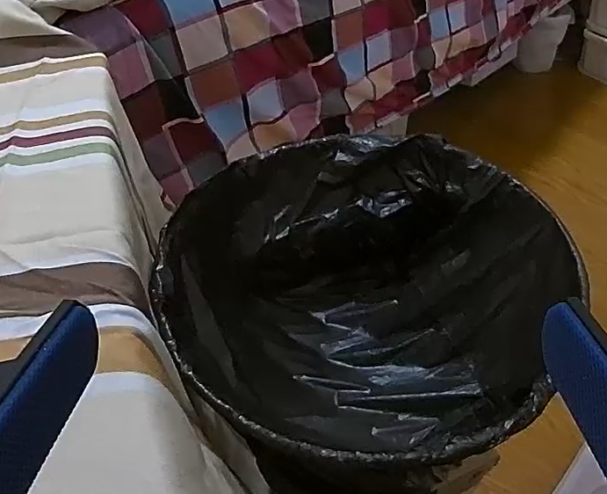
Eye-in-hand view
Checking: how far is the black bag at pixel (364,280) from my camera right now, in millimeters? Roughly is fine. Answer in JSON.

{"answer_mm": 445}

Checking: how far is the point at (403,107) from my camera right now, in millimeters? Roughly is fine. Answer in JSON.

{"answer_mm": 995}

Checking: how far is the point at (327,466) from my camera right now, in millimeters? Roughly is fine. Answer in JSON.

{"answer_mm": 244}

